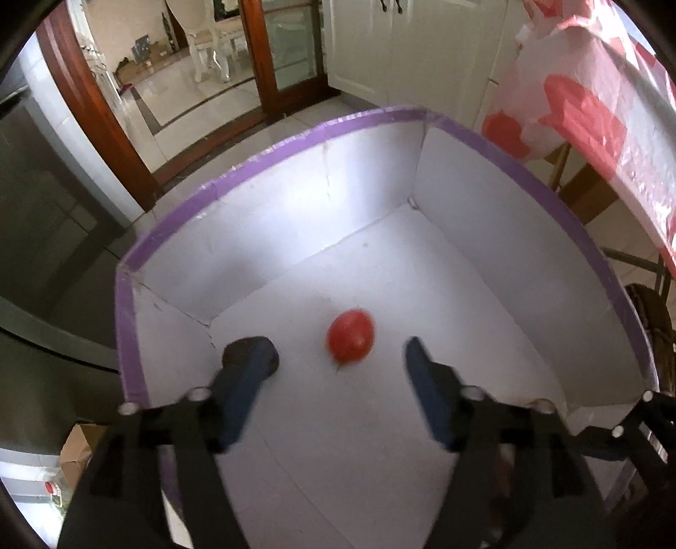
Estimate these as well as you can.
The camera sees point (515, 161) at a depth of 5.2 in.
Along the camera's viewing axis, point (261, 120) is 43.8 in out.
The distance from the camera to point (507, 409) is 2.5 in.
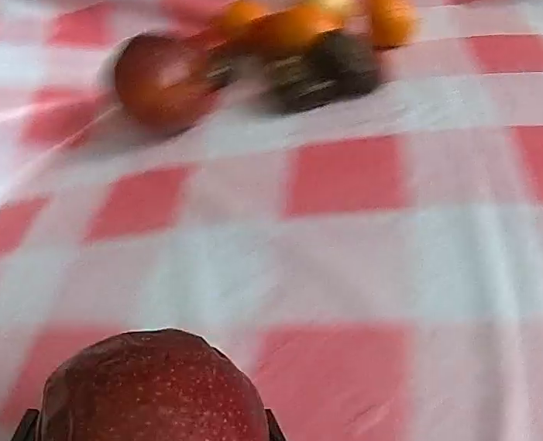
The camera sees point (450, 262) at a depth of 6.6 in.
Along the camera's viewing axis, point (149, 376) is 3.3 in out.
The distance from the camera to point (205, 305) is 7.4 in.
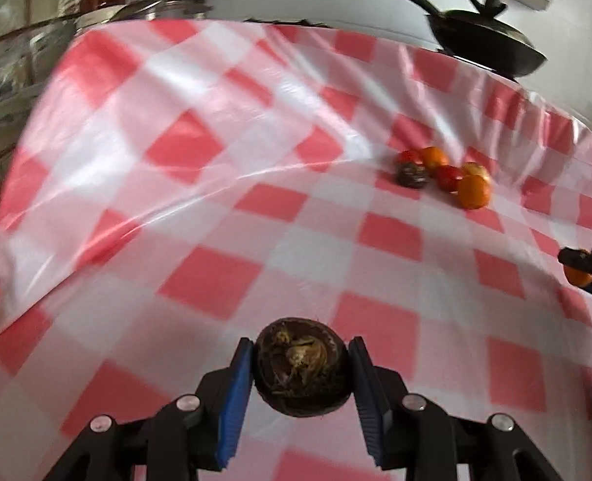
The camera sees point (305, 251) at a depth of 9.1 in.
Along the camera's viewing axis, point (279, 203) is 11.0 in out.
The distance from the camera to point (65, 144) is 6.5 in.
